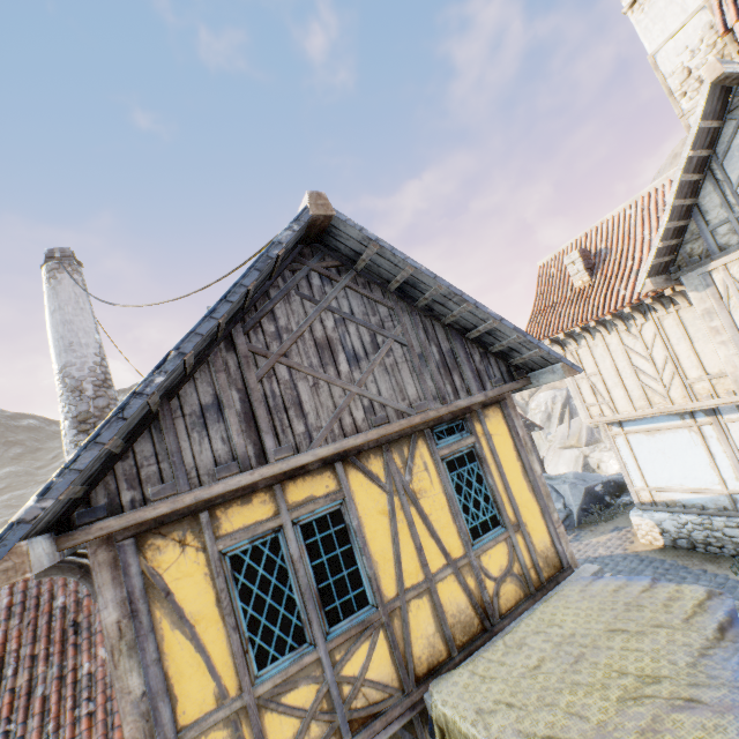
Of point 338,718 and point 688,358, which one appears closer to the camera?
point 338,718

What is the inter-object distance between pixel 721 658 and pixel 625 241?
1071 centimetres

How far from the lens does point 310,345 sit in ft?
15.3

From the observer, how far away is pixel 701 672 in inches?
129

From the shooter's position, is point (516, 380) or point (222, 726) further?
point (516, 380)

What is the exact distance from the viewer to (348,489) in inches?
180

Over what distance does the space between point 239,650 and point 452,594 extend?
2626mm

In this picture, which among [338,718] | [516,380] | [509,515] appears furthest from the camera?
[516,380]

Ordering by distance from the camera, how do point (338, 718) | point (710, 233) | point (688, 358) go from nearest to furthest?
point (338, 718) → point (710, 233) → point (688, 358)

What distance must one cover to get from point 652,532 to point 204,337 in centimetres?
1381

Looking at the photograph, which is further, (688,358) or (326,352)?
(688,358)

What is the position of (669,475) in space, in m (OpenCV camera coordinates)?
(8.64, 3.04, 10.65)

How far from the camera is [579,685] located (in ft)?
11.6

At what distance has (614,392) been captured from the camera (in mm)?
10891

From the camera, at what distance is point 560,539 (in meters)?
5.87

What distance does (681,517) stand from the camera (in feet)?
34.2

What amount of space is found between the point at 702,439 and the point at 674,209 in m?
6.14

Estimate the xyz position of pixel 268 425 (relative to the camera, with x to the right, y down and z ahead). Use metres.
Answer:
(-1.13, 0.63, 4.13)

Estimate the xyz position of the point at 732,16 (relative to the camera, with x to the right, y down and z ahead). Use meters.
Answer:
(6.80, -6.61, 6.92)

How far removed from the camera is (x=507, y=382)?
19.5 ft

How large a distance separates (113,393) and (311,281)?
6143 mm

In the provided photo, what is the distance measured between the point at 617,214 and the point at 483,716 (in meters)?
13.1

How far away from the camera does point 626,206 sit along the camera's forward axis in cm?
1126
